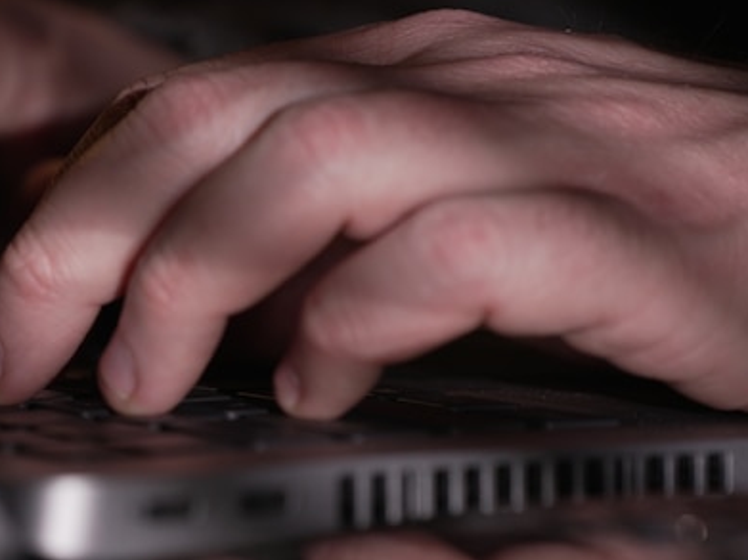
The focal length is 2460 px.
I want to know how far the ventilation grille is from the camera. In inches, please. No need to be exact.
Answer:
15
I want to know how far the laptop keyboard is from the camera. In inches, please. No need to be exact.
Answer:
16
